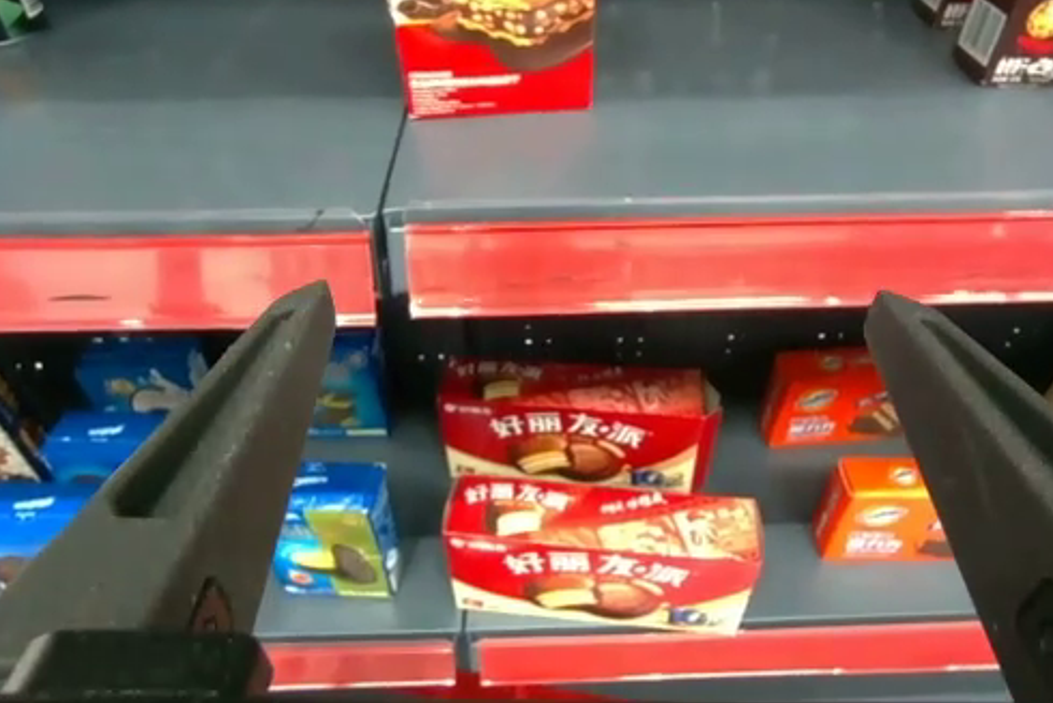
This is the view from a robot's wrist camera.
Need to know how long the glossy cracker box at column 617, row 555 is before moving on. [inches] Reply in plain English.
Best guess, 9.1 in.
Estimate the distance between the camera and the glossy cracker box at column 617, row 555. [inches] Reply in plain English.
Depth: 20.1 in.
